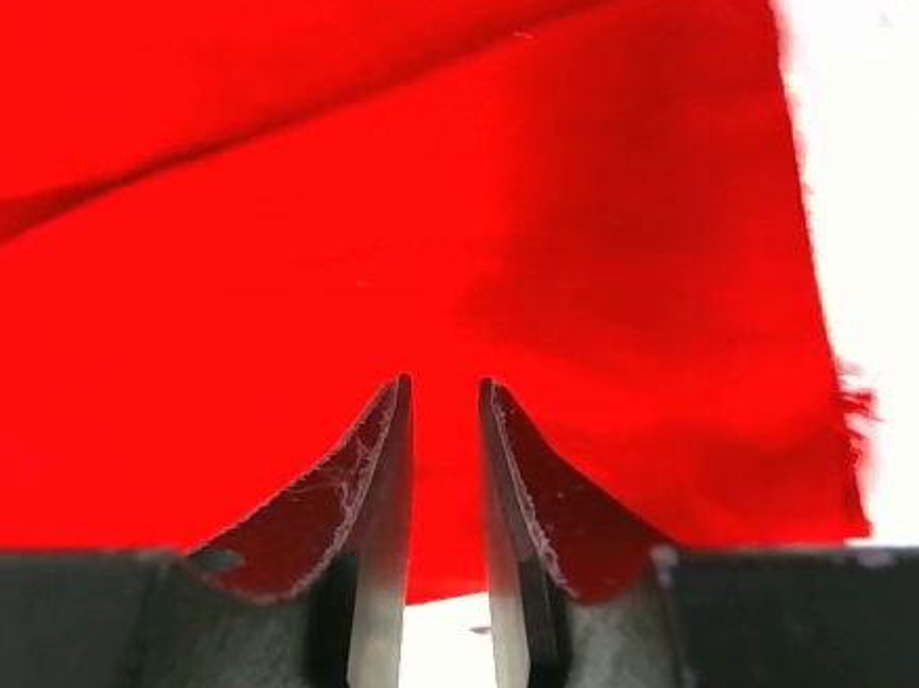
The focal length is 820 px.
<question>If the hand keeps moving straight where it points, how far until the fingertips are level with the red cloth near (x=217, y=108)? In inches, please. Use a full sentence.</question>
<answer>The red cloth near (x=217, y=108) lies ahead of the gripper tips, along the gripper axis, by 2.1 in.</answer>
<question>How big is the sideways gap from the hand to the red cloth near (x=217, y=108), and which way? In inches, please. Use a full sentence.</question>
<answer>The sideways correction needed to align the end effector with the red cloth near (x=217, y=108) is 1.8 in to the left.</answer>
